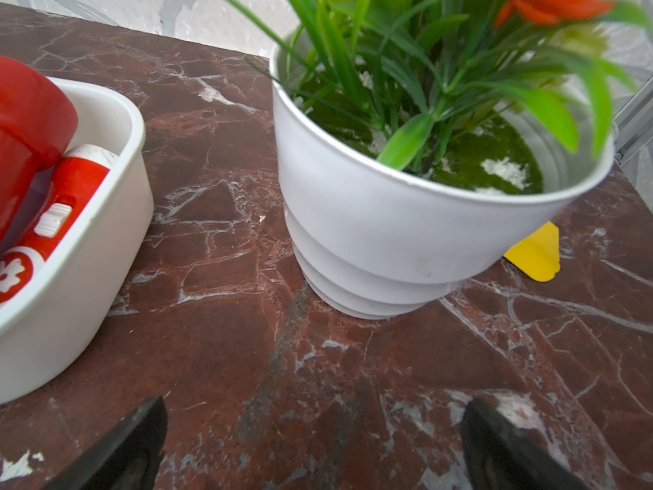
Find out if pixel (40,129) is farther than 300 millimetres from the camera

no

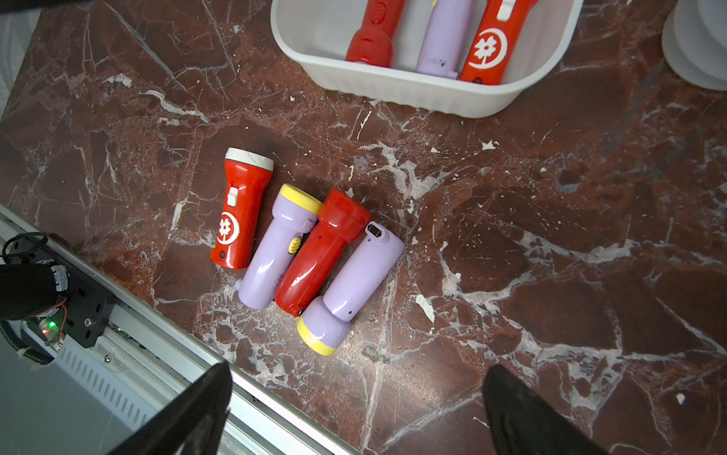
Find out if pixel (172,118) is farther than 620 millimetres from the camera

no

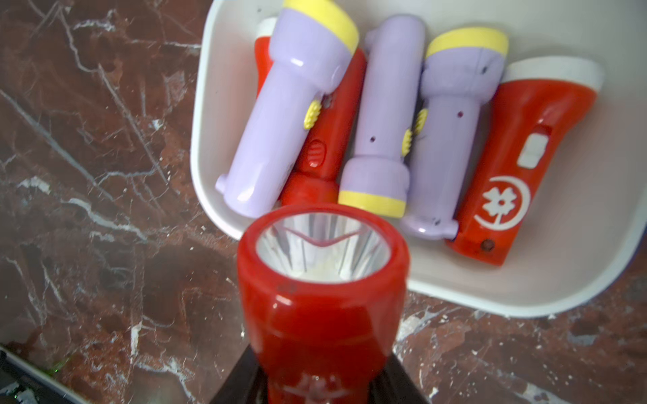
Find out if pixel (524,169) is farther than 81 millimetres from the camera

yes

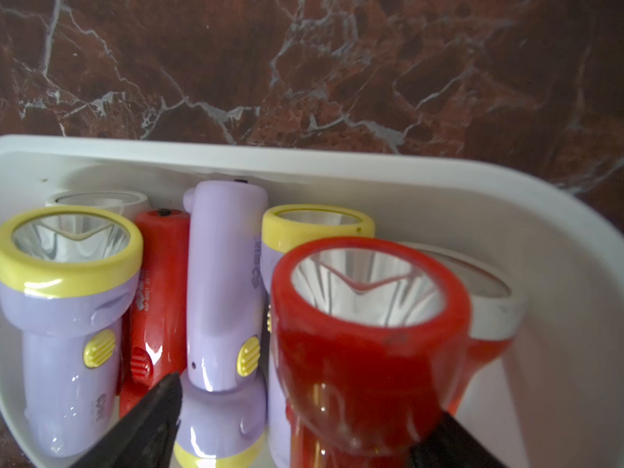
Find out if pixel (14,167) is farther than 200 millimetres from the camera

no

